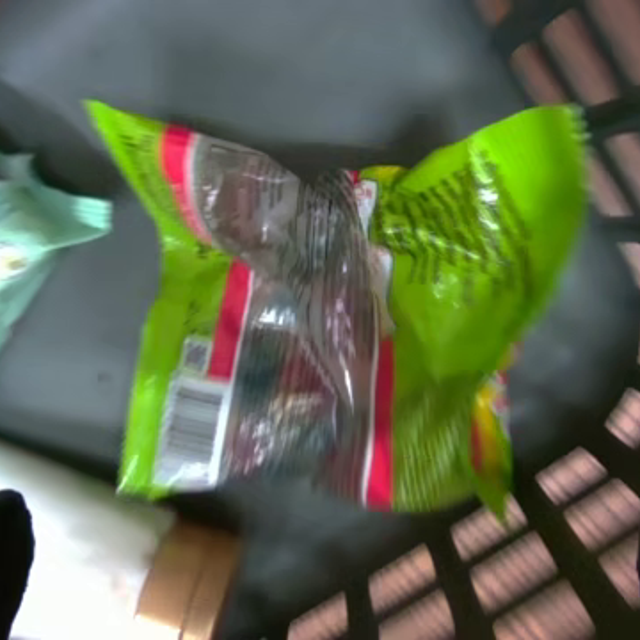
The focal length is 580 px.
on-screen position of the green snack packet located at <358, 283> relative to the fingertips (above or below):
above
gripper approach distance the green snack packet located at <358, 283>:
9.7 cm
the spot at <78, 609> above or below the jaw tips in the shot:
below
